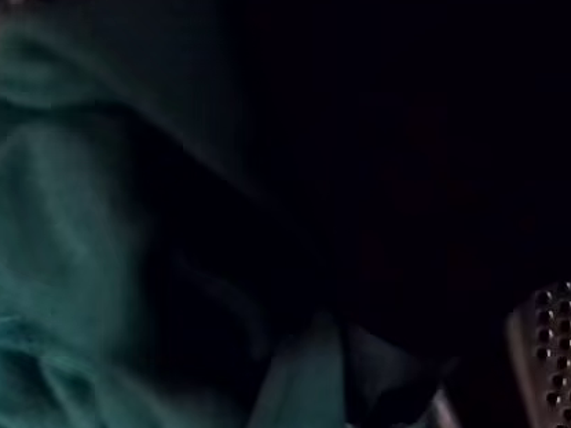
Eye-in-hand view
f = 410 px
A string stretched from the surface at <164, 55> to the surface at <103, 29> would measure 0.8cm.
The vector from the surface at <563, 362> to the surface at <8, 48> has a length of 37.9cm.
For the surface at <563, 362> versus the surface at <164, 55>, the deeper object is the surface at <563, 362>.
